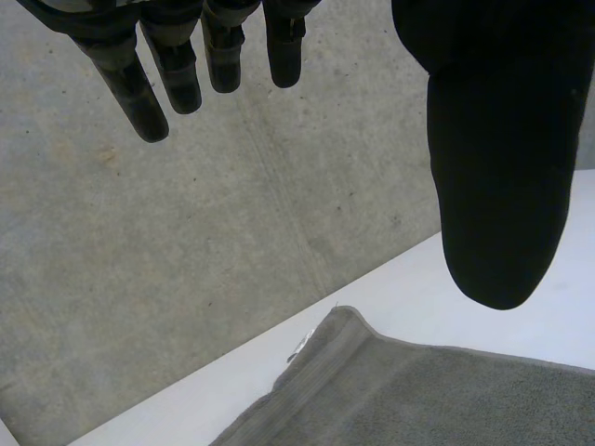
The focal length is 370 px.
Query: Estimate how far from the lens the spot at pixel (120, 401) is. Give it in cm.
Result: 63.3 centimetres
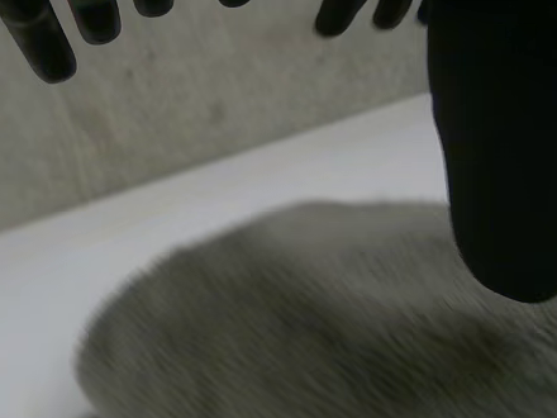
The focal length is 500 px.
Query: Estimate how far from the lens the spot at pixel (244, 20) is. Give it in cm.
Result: 72.7 centimetres
